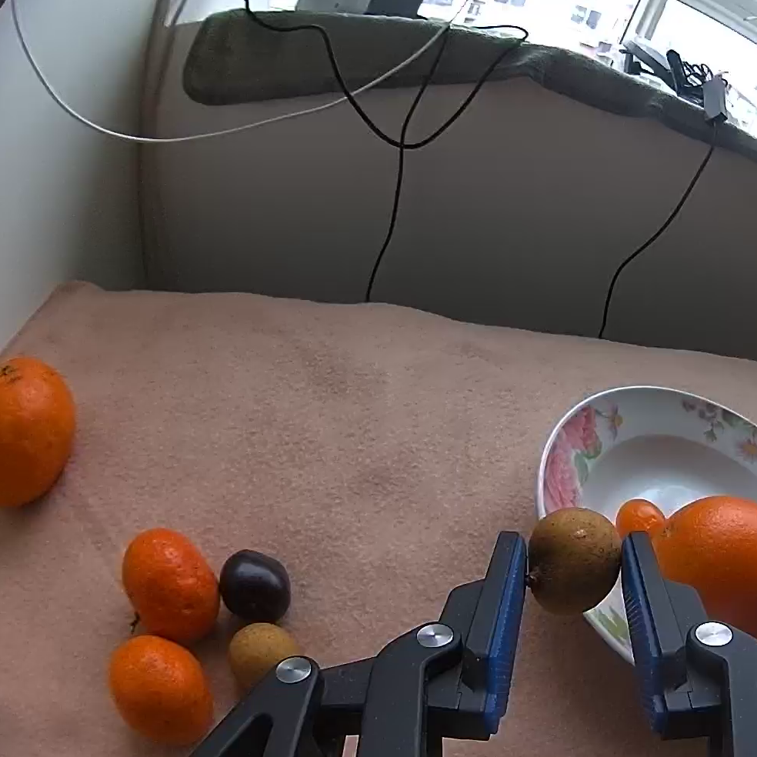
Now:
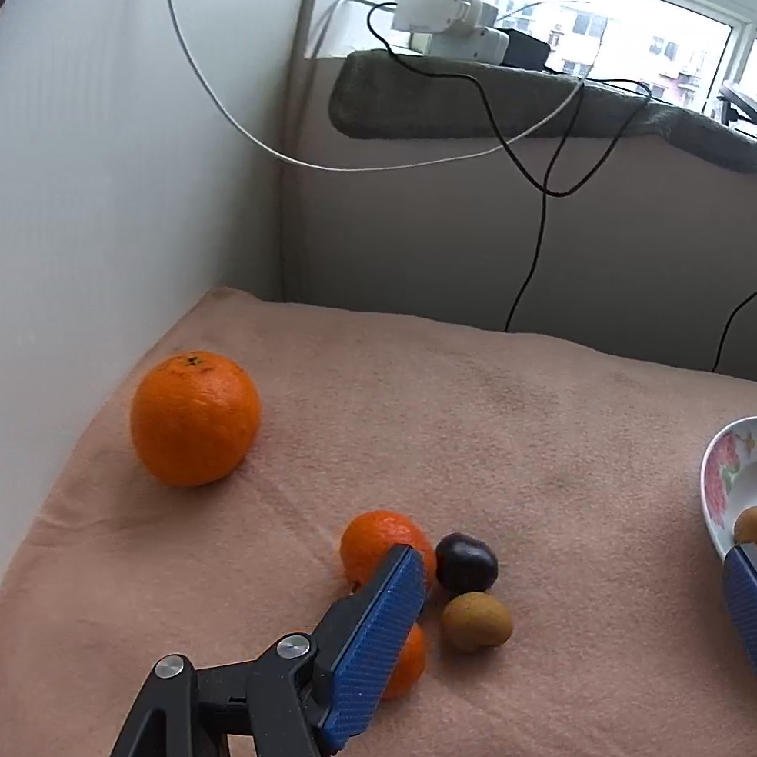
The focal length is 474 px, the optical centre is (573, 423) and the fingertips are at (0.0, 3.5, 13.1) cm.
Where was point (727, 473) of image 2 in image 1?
[582, 459]
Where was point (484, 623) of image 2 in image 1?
[263, 663]
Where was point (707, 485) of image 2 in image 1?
[549, 476]
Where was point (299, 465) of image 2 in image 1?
[109, 474]
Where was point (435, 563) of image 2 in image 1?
[215, 589]
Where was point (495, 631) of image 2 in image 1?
[274, 672]
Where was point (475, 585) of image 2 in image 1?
[264, 614]
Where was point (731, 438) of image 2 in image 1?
[590, 415]
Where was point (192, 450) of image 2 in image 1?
[3, 468]
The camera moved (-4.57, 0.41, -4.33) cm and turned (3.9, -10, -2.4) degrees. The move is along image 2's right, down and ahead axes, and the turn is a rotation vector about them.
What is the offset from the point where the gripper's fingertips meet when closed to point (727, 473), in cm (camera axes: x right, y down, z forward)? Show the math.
In image 1: (582, 459)
Lens distortion: too large to triangulate
Estimated depth ≈ 25.6 cm
Right of the camera ≈ 8.6 cm
Down from the camera ≈ 2.8 cm
From the fingertips = (right, down, depth) − fingertips = (8.6, 2.8, 25.6) − (0.0, 3.5, 13.1) = (8.6, -0.7, 12.5) cm
Is that point where the fingertips would close? no
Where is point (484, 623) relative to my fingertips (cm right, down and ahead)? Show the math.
In image 1: (263, 663)
Lens distortion: too large to triangulate
Estimated depth ≈ 16.2 cm
Right of the camera ≈ -3.3 cm
Down from the camera ≈ 7.4 cm
From the fingertips = (right, down, depth) − fingertips = (-3.3, 7.4, 16.2) − (0.0, 3.5, 13.1) = (-3.3, 3.9, 3.1) cm
Is that point where the fingertips would close? no
